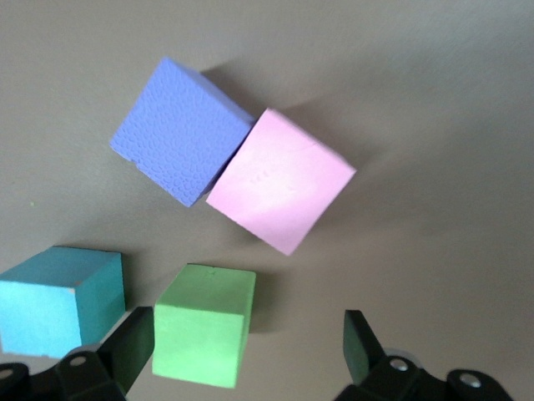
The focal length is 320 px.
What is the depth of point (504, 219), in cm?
23.5
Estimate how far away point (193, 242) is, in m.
0.26
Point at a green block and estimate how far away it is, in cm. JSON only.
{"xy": [204, 327], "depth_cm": 21.3}
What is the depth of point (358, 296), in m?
0.26
